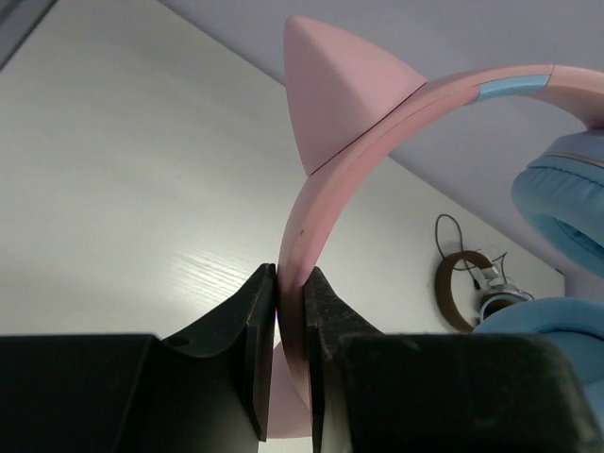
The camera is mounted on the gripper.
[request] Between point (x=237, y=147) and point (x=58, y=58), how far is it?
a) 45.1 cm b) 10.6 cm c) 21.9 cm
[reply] c
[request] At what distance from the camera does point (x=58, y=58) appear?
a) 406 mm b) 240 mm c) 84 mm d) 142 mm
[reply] a
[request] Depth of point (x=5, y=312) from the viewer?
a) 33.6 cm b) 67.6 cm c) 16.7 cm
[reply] a
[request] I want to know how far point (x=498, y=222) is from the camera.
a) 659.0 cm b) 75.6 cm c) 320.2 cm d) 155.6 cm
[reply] b
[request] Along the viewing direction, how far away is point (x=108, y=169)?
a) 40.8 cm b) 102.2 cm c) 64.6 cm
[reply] a
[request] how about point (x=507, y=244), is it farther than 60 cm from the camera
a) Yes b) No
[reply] a
